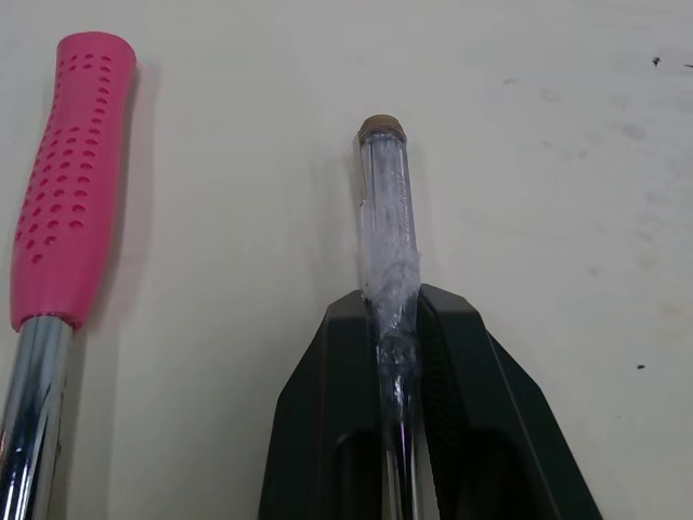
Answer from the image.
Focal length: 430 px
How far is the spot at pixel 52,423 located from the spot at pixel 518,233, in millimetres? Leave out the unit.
116

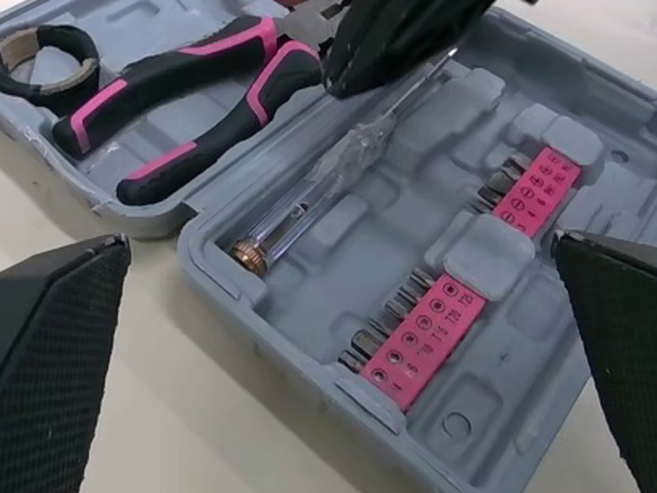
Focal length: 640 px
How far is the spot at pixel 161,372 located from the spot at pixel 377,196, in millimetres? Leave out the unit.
91

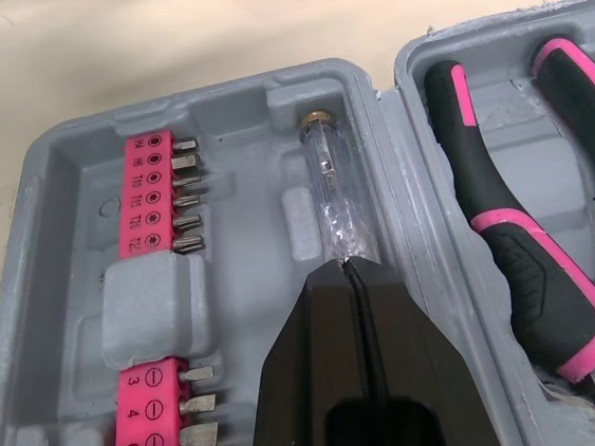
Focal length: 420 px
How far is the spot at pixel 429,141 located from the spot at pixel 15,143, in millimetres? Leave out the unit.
166

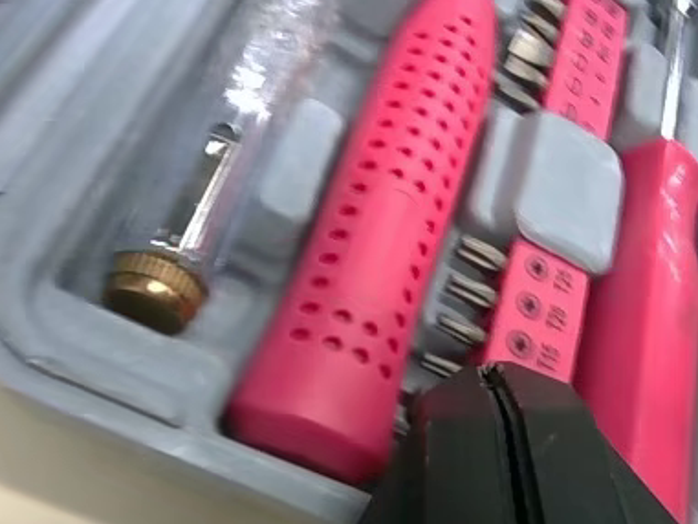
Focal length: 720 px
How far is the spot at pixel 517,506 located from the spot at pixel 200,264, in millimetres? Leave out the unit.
55

